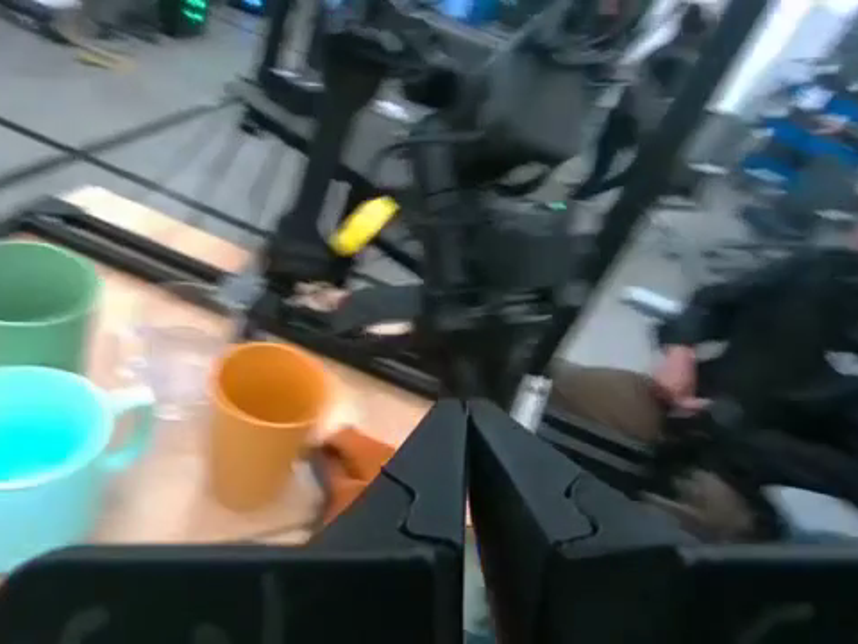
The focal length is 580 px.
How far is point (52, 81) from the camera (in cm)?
323.2
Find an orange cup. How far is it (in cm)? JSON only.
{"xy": [269, 378], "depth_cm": 41.2}
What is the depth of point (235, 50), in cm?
491.3
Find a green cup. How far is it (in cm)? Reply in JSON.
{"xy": [13, 288], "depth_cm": 37.5}
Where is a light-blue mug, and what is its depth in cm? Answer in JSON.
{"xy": [6, 435], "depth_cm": 33.8}
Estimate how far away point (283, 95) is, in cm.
116.4
